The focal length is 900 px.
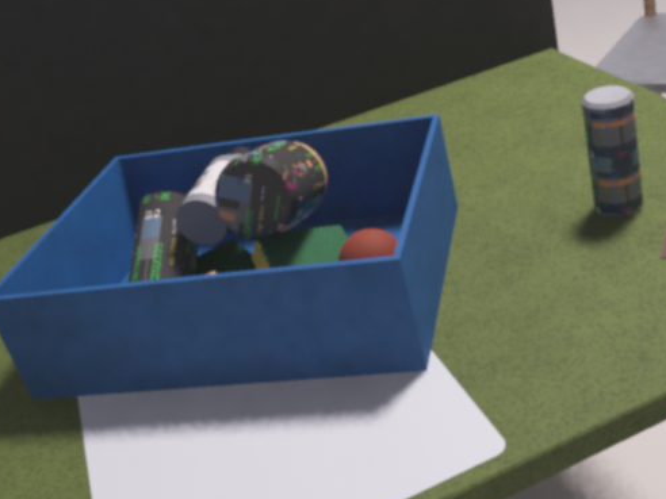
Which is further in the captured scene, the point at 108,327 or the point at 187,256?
the point at 187,256

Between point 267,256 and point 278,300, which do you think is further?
point 267,256

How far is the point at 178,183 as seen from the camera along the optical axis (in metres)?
1.11

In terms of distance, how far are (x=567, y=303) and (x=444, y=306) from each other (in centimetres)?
12.2

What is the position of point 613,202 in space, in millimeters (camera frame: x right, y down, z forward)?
(298, -50, 935)

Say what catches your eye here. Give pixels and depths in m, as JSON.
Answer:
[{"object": "jar", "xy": [270, 189], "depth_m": 0.881}, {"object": "can", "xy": [612, 150], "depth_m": 0.904}]

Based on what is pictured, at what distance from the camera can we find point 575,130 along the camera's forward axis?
115.4 cm

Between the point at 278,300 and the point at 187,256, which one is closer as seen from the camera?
the point at 278,300

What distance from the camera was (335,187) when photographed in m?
1.07

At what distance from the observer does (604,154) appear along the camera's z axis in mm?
910

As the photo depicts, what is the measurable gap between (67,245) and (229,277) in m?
0.28

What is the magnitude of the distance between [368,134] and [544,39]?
54.2 cm

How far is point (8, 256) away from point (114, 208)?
0.23 metres

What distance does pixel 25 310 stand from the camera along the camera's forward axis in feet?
2.85

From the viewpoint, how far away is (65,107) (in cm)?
124.8

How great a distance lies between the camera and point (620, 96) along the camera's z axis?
88.8cm

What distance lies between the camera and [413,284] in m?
0.79

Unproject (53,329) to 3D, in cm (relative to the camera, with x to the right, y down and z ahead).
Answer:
(-25.9, 7.4, 87.4)
